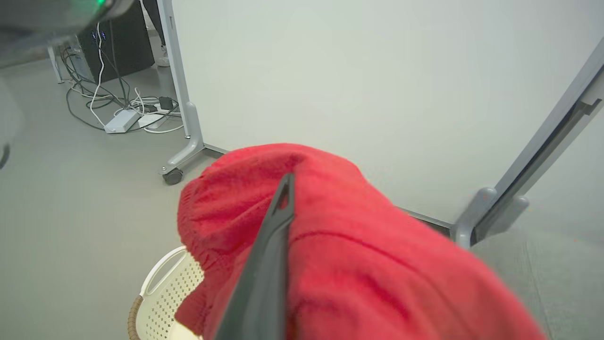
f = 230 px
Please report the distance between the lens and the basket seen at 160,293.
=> approx. 43.0 cm
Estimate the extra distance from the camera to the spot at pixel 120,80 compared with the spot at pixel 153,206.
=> approx. 66.0 cm
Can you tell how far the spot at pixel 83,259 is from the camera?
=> approx. 57.7 cm
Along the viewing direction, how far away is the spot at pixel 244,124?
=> approx. 77.1 cm
